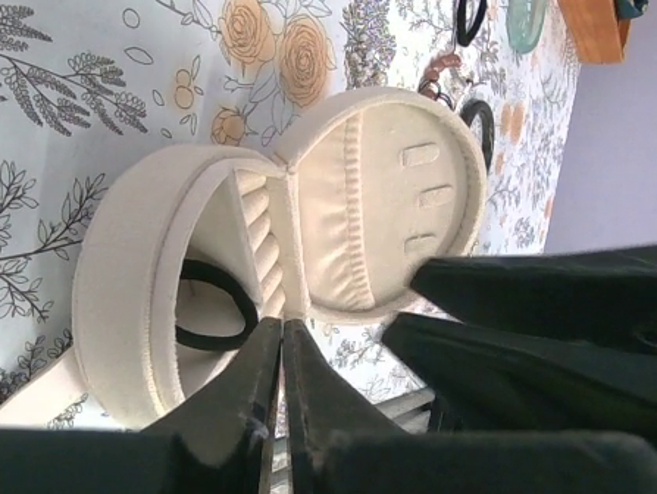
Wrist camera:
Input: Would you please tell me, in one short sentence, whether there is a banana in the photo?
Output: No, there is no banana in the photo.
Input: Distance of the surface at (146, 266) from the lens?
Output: It's roughly 14.9 centimeters from the lens.
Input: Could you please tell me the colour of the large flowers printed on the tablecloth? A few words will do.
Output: Pale orange
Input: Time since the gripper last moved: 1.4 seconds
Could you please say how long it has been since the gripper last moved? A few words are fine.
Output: 1.4 seconds
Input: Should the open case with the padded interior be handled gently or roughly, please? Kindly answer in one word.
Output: Gently
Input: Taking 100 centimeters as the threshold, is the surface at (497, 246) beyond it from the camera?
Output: no
